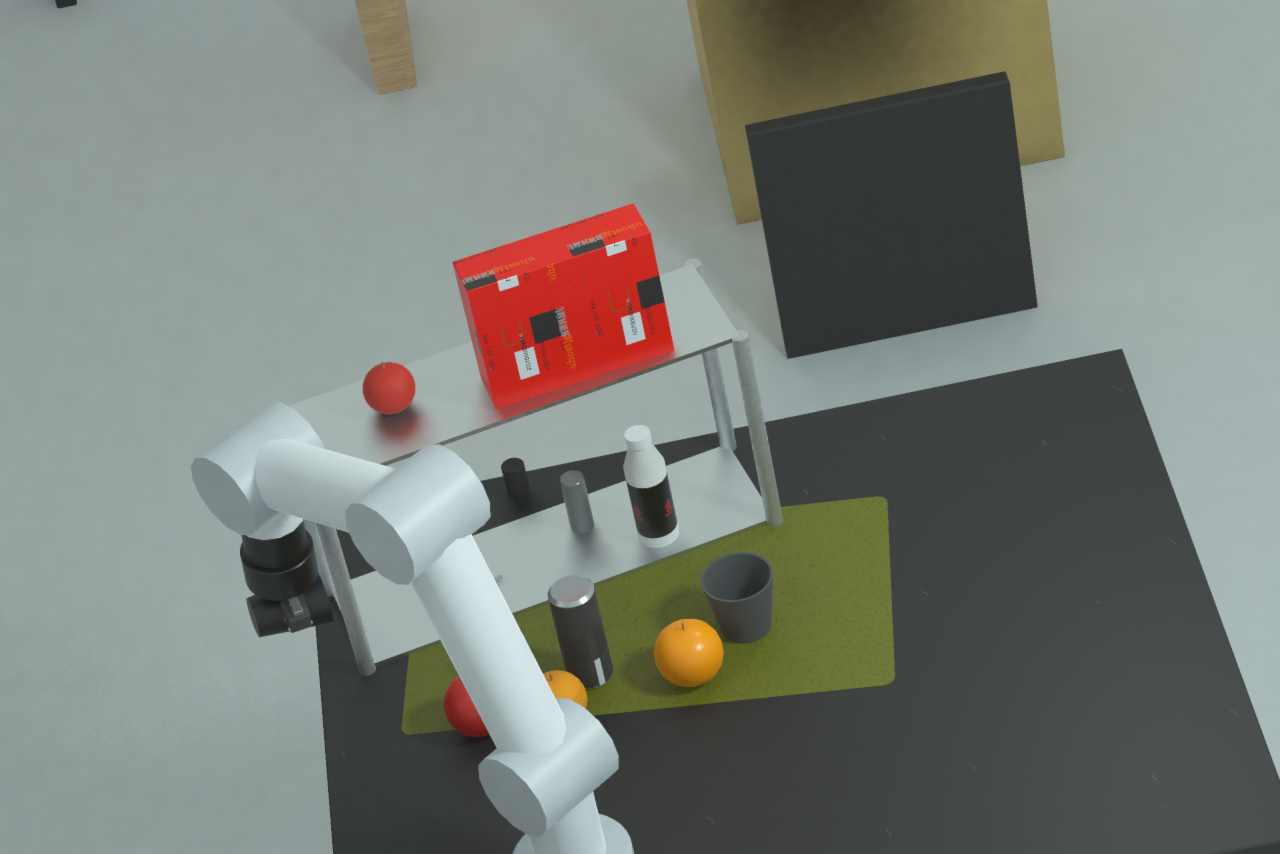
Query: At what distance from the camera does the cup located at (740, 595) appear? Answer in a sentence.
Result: The z-distance from the camera to the cup located at (740, 595) is 430 centimeters.
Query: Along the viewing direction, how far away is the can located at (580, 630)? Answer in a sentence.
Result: Measured from the camera, the can located at (580, 630) is 419 centimeters away.
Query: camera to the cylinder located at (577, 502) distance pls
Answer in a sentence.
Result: Looking through the camera, the cylinder located at (577, 502) is about 442 centimeters away.
